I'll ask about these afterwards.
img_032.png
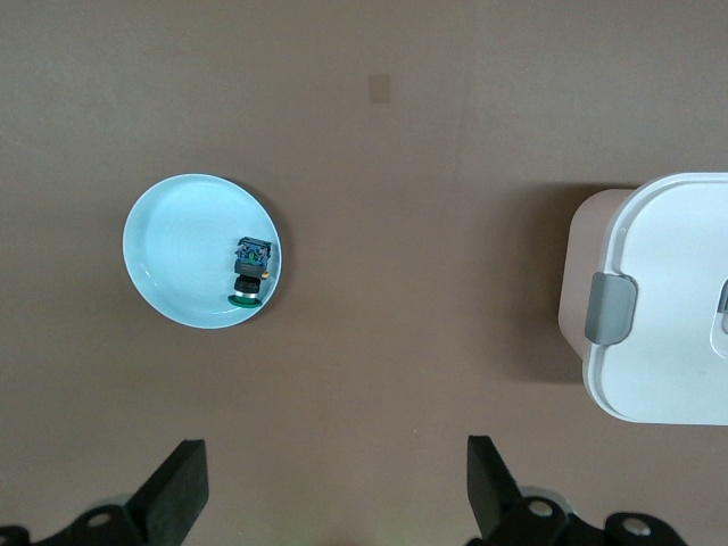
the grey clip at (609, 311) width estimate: 0.04 meters
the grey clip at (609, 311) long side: 0.07 meters
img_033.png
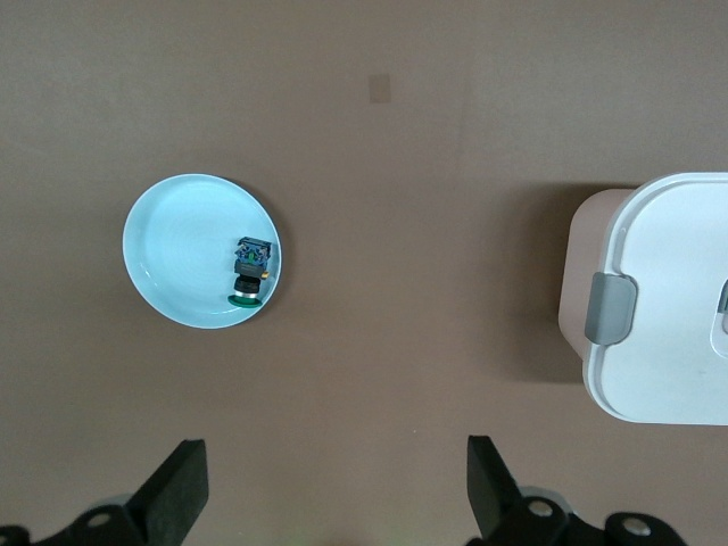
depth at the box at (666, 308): 0.39 meters
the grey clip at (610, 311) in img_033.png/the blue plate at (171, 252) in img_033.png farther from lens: the blue plate
